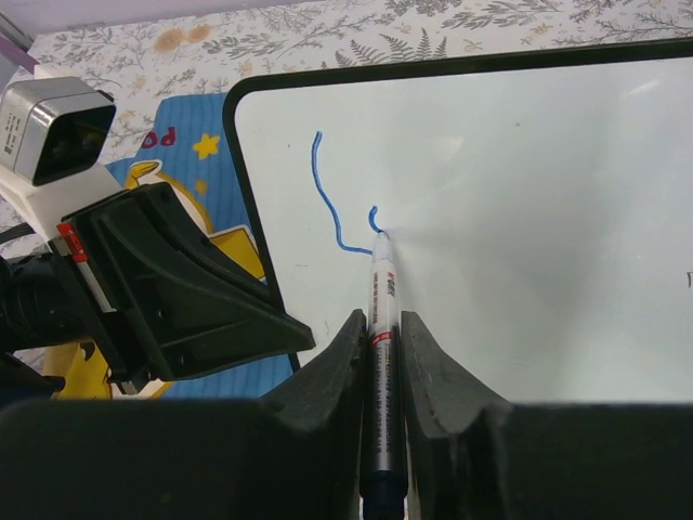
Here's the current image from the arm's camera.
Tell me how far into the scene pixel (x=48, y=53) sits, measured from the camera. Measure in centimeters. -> 65.6 cm.
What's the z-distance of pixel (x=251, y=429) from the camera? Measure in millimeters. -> 37 mm.
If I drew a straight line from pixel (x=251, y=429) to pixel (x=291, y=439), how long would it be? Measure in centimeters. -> 0.8 cm.
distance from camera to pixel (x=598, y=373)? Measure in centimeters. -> 20.2 cm.
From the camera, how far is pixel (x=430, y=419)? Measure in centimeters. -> 6.7 cm.
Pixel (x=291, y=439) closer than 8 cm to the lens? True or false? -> True.
